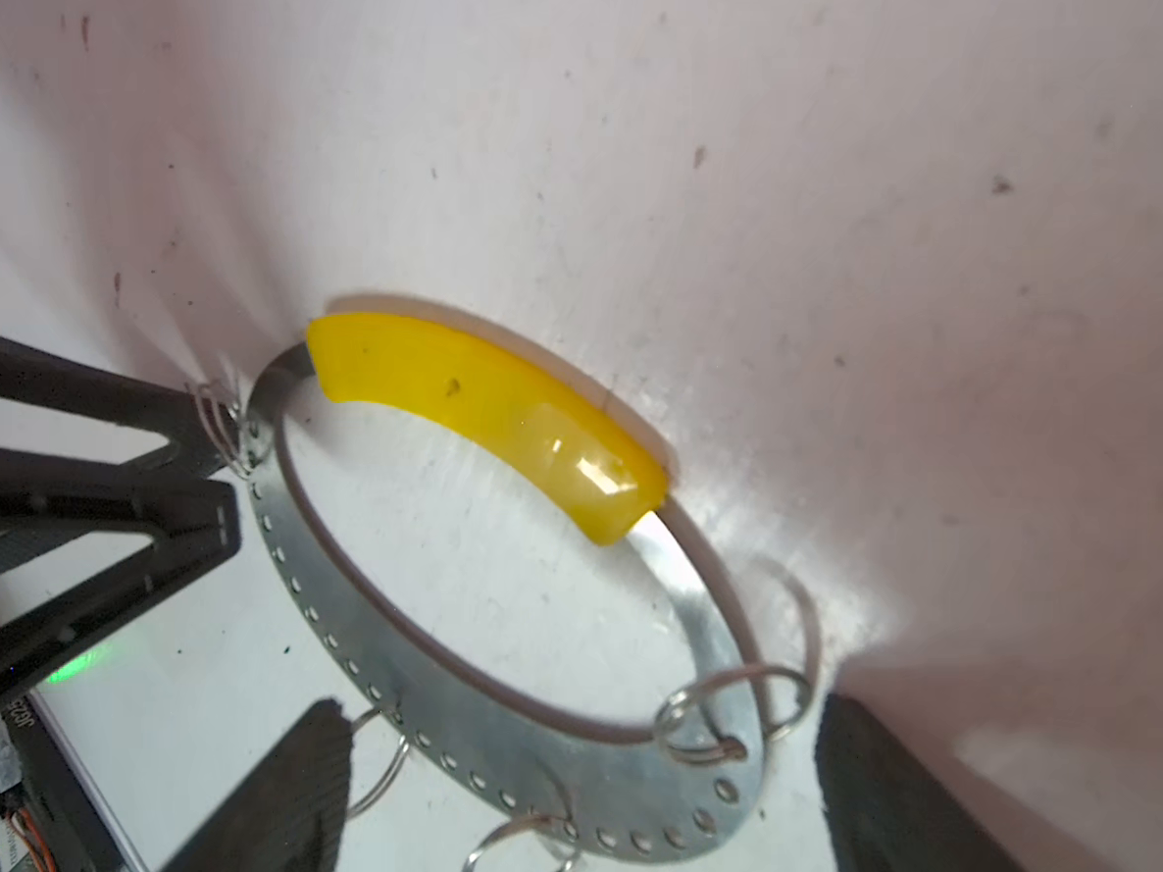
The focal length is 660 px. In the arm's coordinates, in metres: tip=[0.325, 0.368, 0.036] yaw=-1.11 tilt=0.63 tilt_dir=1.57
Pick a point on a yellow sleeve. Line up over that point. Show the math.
Yellow sleeve: at (488, 408)
Spot straight below the gripper: (644, 648)
Offset right in the picture ≈ -0.030 m
Offset up in the picture ≈ 0.037 m
Picture right, in the arm's axes = (cos(yaw), sin(yaw)) = (cos(-1.11), sin(-1.11)) = (0.445, -0.896)
Picture up, in the arm's axes = (-sin(yaw), cos(yaw)) = (0.896, 0.445)
Move = offset right · picture right + offset up · picture up = -0.030 · (0.445, -0.896) + 0.037 · (0.896, 0.445) = (0.020, 0.043) m
Target = tip + move = (0.325, 0.368) + (0.020, 0.043) = (0.345, 0.411) m
Distance to move = √(0.020² + 0.043²) = 0.047 m
Lined up to begin with (within 0.02 m)? 0.047 ≥ 0.02, so no
